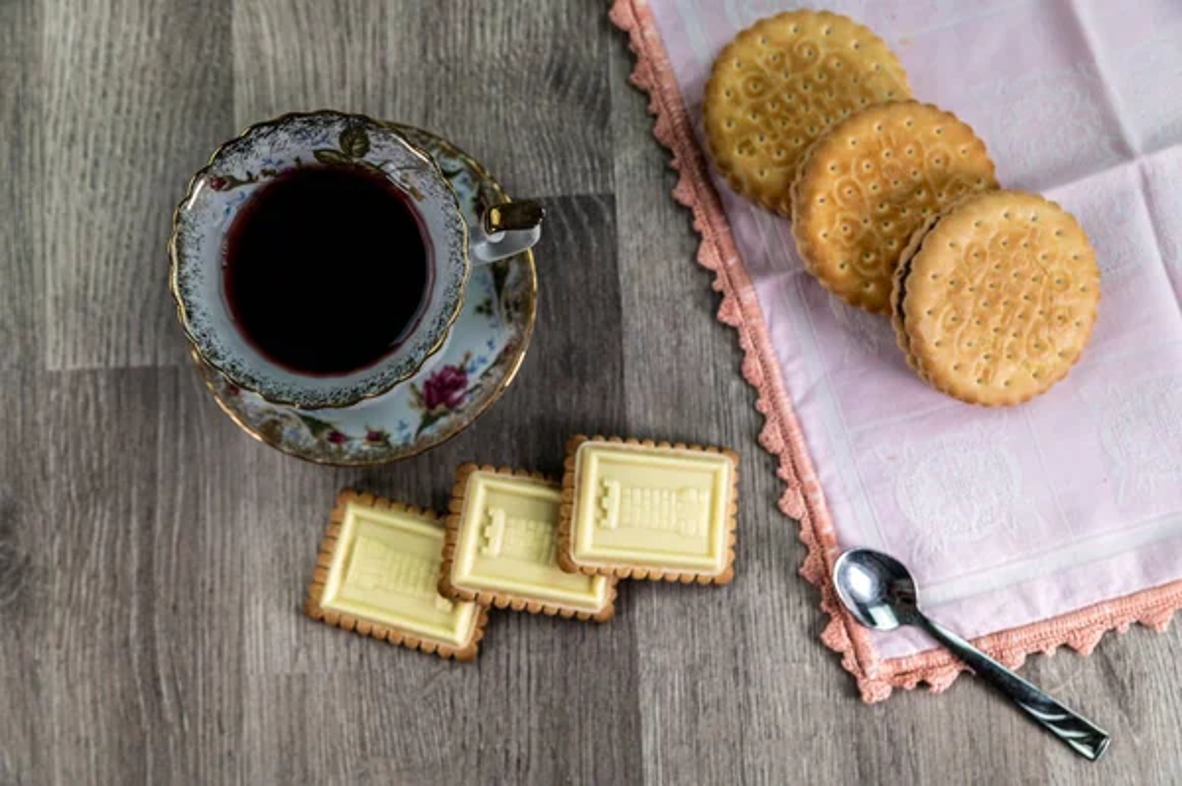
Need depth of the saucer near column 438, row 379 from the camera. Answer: About 50.0 centimetres
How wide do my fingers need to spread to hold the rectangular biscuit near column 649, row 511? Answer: About 5.3 centimetres
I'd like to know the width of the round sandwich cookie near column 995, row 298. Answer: About 6.8 centimetres
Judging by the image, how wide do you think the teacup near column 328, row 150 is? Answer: About 8.2 centimetres
